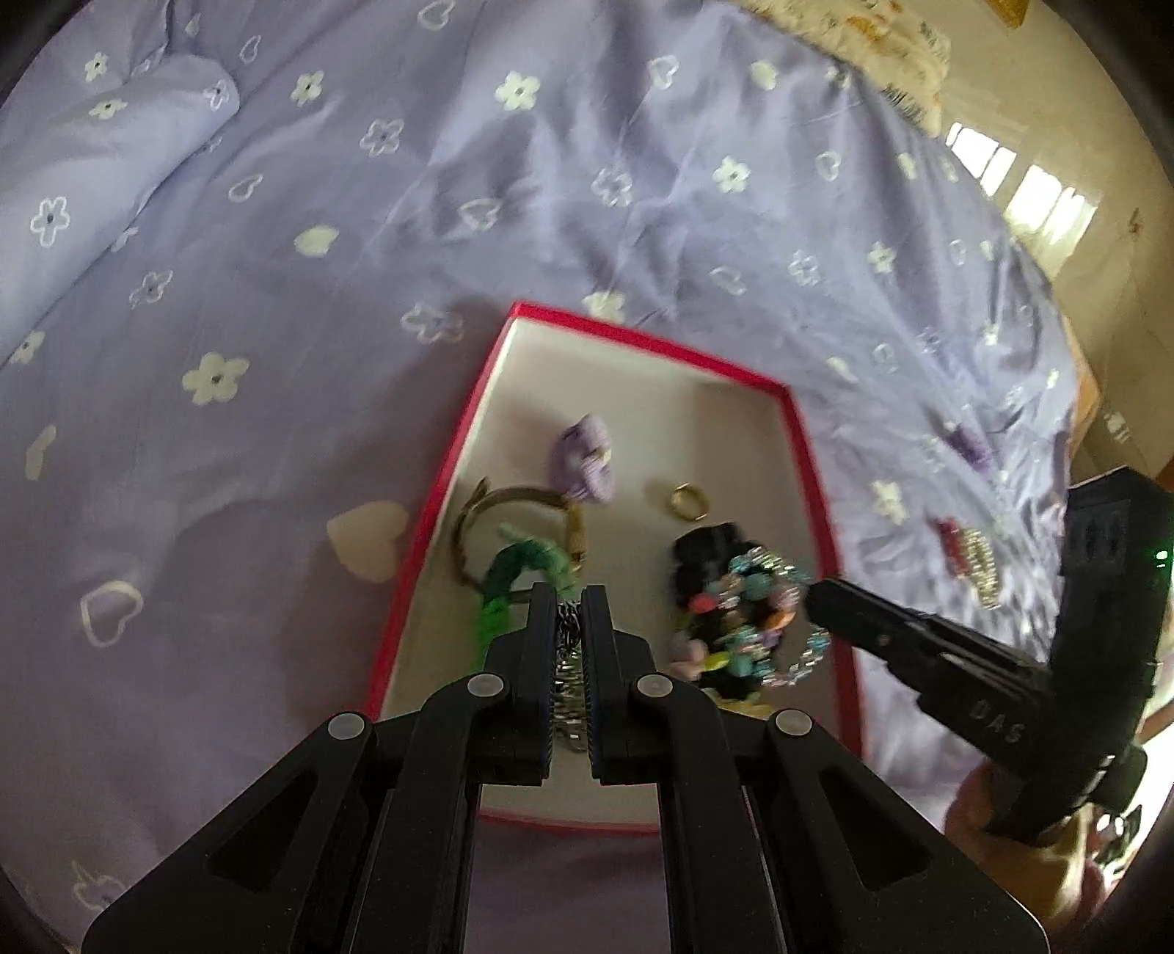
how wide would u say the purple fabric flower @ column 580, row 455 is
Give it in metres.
Something like 0.032 m.
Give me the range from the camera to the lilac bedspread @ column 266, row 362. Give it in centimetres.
21.8 cm, roughly.
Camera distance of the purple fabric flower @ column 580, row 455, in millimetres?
238 mm, roughly.
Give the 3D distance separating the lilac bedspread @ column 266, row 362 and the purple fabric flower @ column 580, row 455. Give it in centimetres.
I'd say 19.3 cm.
